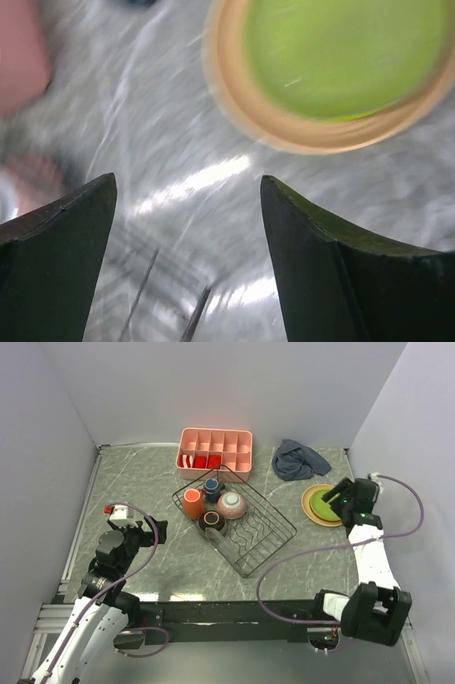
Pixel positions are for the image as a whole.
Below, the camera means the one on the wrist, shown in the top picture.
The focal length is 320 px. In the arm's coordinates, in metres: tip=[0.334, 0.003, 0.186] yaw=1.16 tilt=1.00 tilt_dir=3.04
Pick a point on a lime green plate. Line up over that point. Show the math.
Lime green plate: at (344, 29)
Spot straight below the gripper: (273, 171)
Error right in the picture ≈ 0.066 m
Error up in the picture ≈ 0.115 m
Picture right, in the arm's axes = (cos(yaw), sin(yaw)) = (cos(1.16), sin(1.16)) = (0.399, 0.917)
Picture up, in the arm's axes = (-sin(yaw), cos(yaw)) = (-0.917, 0.399)
Move = error right × picture right + error up × picture up = 0.066 × (0.399, 0.917) + 0.115 × (-0.917, 0.399) = (-0.079, 0.106) m
Goal = tip + move = (0.334, 0.003) + (-0.079, 0.106) = (0.255, 0.109) m
Distance to move = √((-0.079)² + 0.106²) = 0.132 m
Lined up before the move (within 0.02 m)? 0.132 ≥ 0.02, so no
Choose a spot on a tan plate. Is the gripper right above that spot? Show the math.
Tan plate: at (224, 70)
Spot straight below the gripper: (273, 171)
Error right in the picture ≈ -0.038 m
Error up in the picture ≈ 0.096 m
Picture right, in the arm's axes = (cos(yaw), sin(yaw)) = (cos(1.16), sin(1.16)) = (0.399, 0.917)
Picture up, in the arm's axes = (-sin(yaw), cos(yaw)) = (-0.917, 0.399)
Move = error right × picture right + error up × picture up = -0.038 × (0.399, 0.917) + 0.096 × (-0.917, 0.399) = (-0.103, 0.003) m
Goal = tip + move = (0.334, 0.003) + (-0.103, 0.003) = (0.231, 0.006) m
Distance to move = √((-0.103)² + 0.003²) = 0.103 m
Lined up (within 0.02 m)? 0.103 ≥ 0.02, so no
